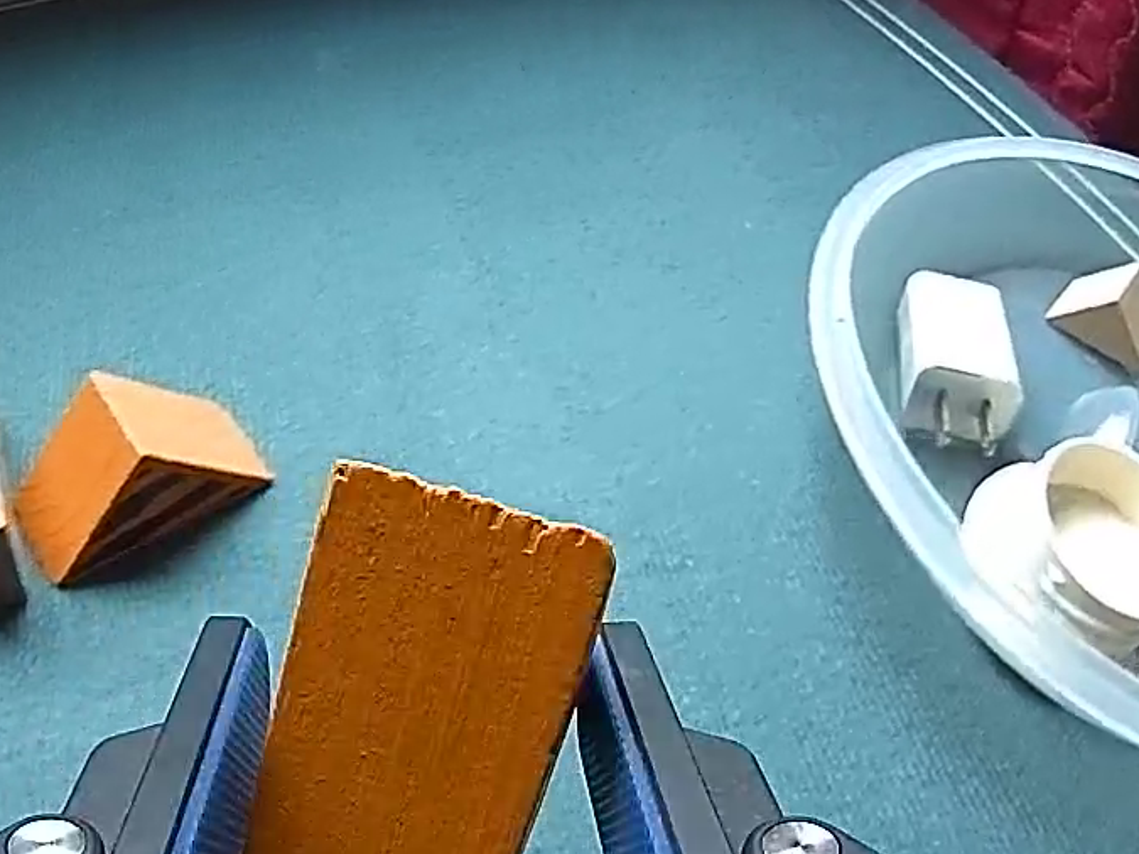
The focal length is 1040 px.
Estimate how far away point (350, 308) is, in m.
0.287
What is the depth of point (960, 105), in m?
0.375
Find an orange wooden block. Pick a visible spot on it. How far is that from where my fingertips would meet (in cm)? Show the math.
Where the fingertips would meet: at (413, 648), depth ~ 13.1 cm
Orange wooden block: at (446, 623), depth ~ 10.0 cm
Forward = object depth - fingertip depth = 10.0 - 13.1 = -3.1 cm
Right of the fingertips ~ 0.3 cm
Down from the fingertips ~ -1.1 cm
Distance = sqrt(forward**2 + right**2 + down**2) = sqrt((-3.1)**2 + 0.3**2 + (-1.1)**2) = 3.3 cm
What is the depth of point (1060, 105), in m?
0.378
